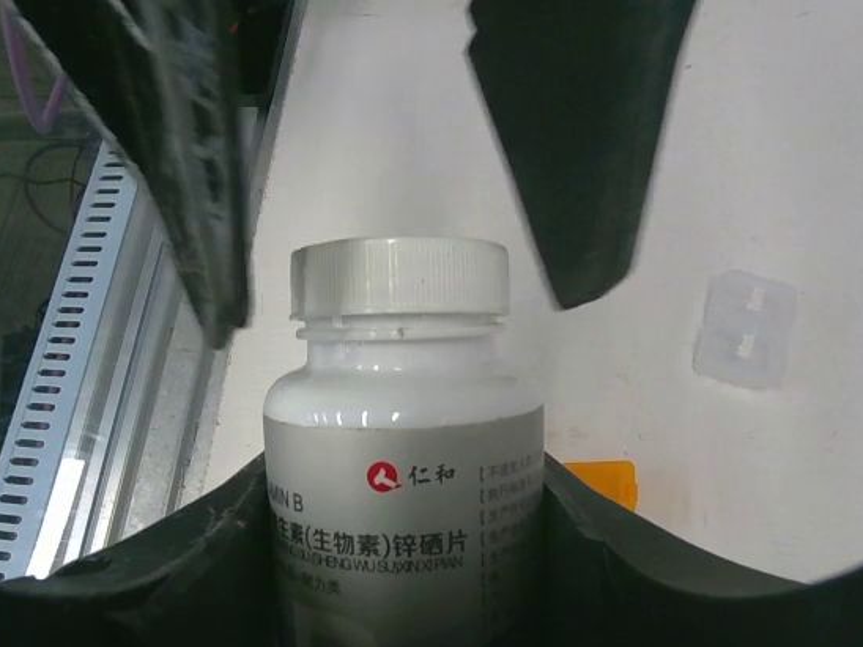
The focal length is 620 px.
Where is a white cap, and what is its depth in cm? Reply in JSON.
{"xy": [348, 276], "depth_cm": 9.5}
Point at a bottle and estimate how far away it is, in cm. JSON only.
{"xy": [405, 436], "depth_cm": 9.1}
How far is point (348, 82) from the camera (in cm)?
42.5
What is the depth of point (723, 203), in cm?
36.9
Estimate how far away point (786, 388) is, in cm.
33.0
